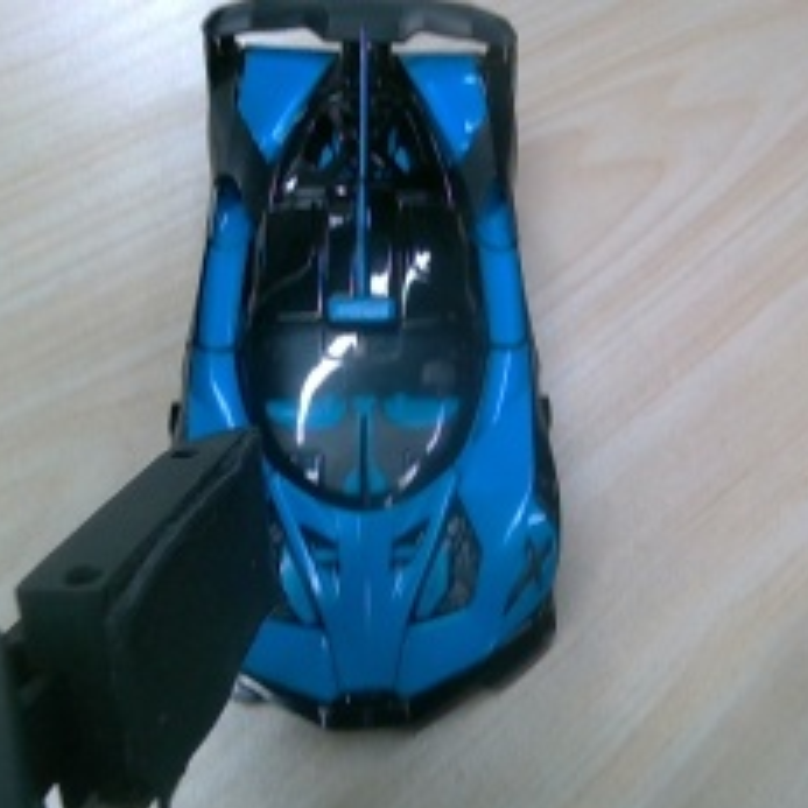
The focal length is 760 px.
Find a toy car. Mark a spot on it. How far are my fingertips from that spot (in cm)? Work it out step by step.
Where the fingertips would meet: at (548, 463), depth ≈ 11.2 cm
Toy car: at (358, 348), depth ≈ 13.7 cm
Forward = object depth − fingertip depth = 13.7 − 11.2 = 2.5 cm
Right of the fingertips ≈ -3.2 cm
Down from the fingertips ≈ -1.9 cm
Straight-line distance = √(forward² + right² + down²) = √(2.5² + (-3.2)² + (-1.9)²) = 4.5 cm
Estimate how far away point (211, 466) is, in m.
0.081
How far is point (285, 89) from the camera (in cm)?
16.0
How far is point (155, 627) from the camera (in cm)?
6.7
